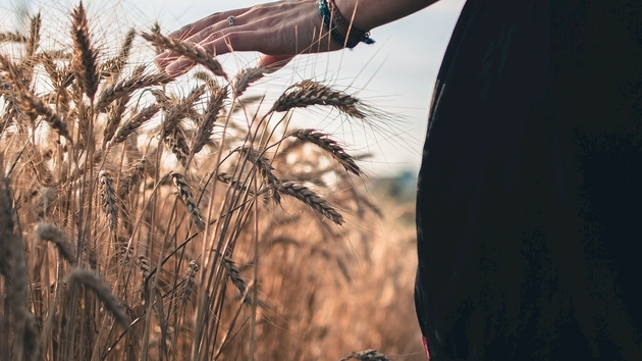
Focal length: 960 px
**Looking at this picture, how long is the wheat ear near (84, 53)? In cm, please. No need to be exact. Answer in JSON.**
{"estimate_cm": 10}

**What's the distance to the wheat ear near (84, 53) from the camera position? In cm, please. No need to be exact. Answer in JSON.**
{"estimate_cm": 94}

